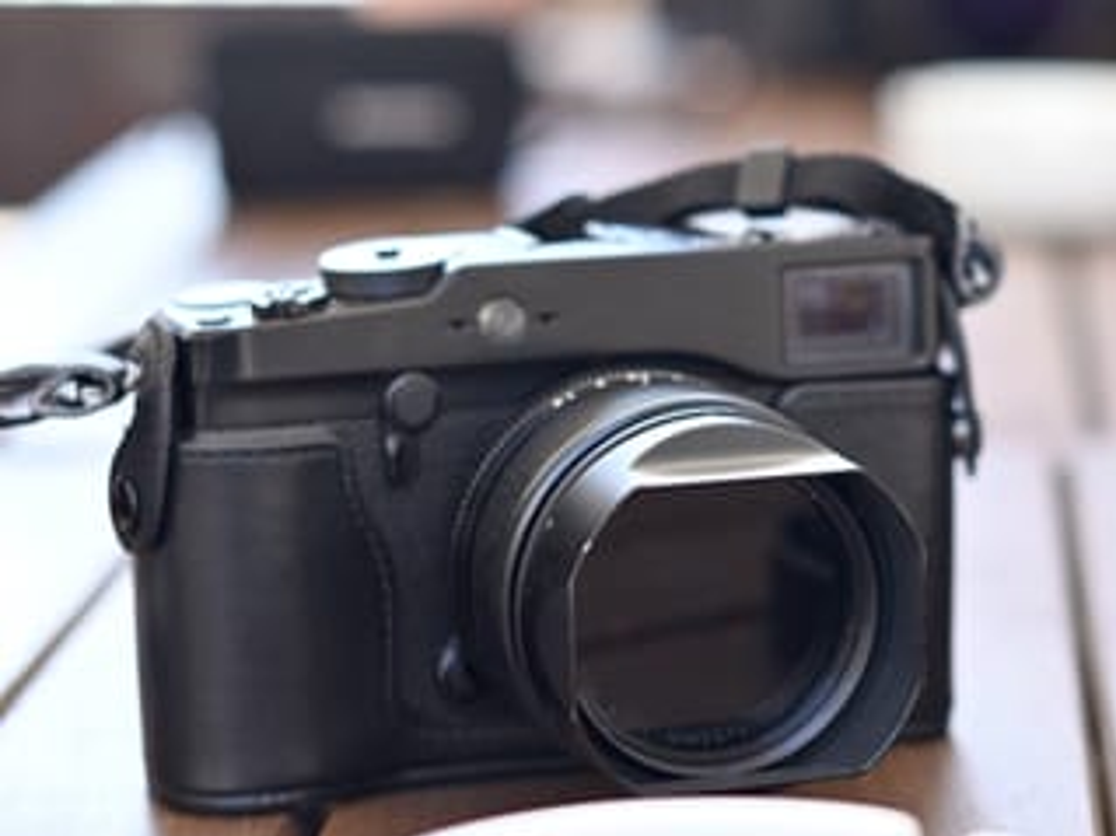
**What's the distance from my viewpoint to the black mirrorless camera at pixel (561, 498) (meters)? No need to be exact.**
About 0.81 meters from the camera.

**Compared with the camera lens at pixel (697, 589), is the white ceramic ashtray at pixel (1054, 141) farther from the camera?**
yes

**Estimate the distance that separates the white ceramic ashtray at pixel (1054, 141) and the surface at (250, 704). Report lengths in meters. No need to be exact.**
About 0.57 meters apart.

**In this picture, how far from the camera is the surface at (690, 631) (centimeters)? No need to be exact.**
Its depth is about 88 centimeters.

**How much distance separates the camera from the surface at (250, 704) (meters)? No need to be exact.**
0.84 meters, roughly.

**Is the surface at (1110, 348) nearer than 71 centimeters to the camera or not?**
no

